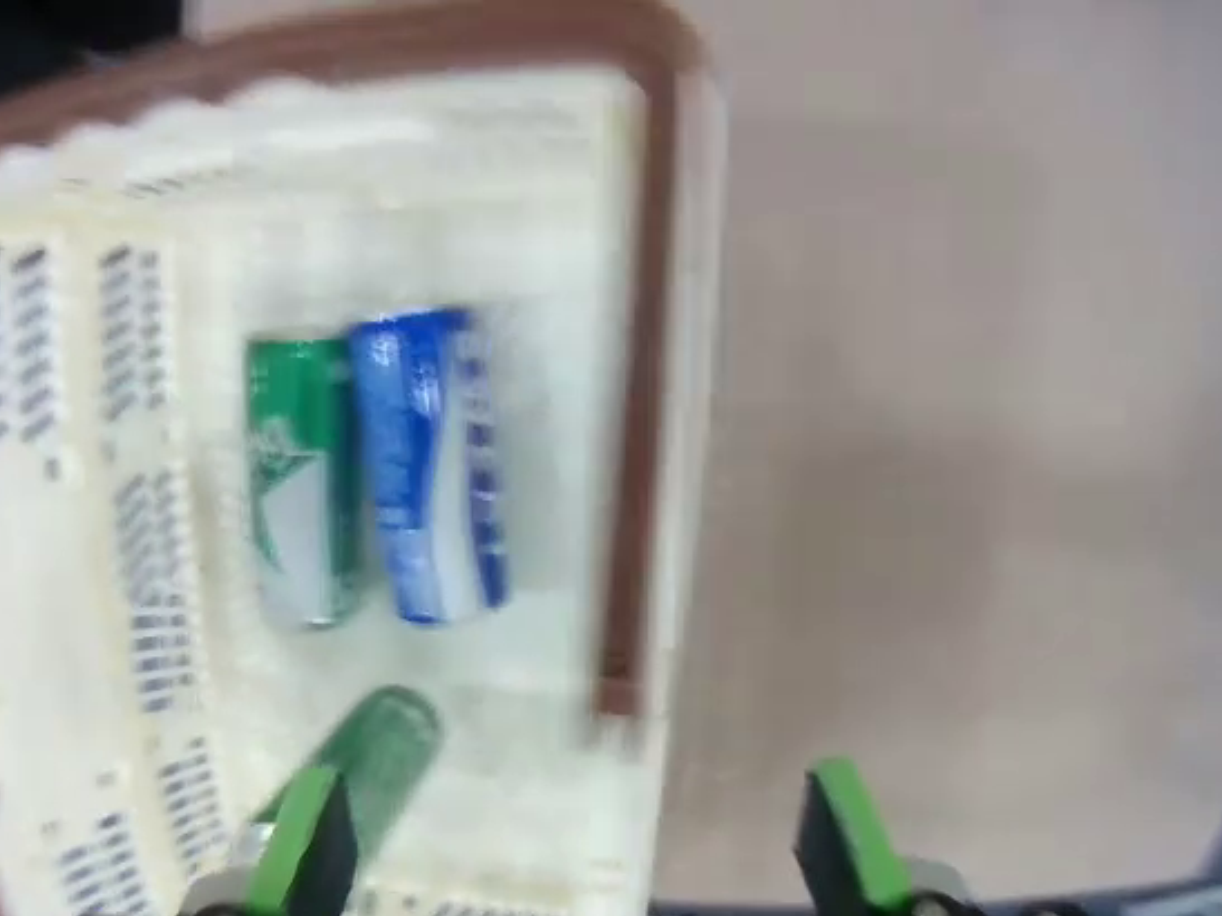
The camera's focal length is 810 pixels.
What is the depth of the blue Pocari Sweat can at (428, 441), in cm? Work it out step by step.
Actual size ≈ 12.5 cm
Edges: (413, 312), (450, 623)
Size in the image = √((450 − 413)² + (623 − 312)²) = 313 px
Depth = focal length × actual size / size in the image = 810 × 12.5 / 313 = 32.3 cm
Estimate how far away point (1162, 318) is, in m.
0.27
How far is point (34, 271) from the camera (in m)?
0.26
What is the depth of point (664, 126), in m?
0.13
